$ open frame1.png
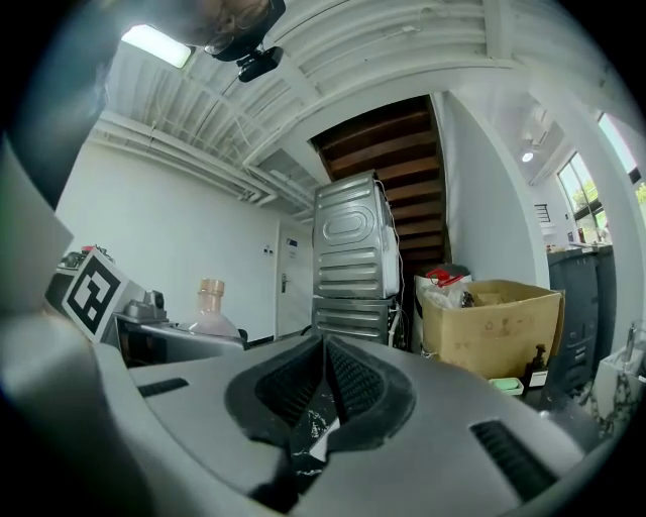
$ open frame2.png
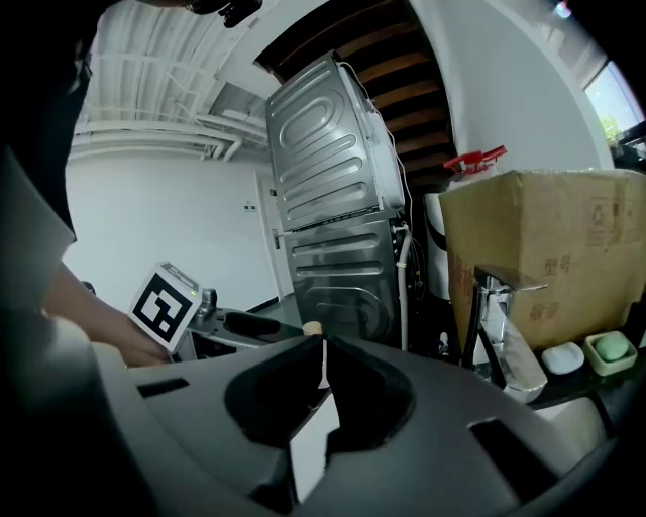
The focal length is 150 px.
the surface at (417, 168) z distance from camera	1.50 meters
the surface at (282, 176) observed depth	0.65 meters
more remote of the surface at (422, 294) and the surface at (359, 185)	The surface at (422, 294)
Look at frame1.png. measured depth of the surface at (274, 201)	2.60 meters
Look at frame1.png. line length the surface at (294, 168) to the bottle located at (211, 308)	2.31 meters
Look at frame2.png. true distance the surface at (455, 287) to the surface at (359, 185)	0.48 meters
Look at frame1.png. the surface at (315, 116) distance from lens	1.05 meters
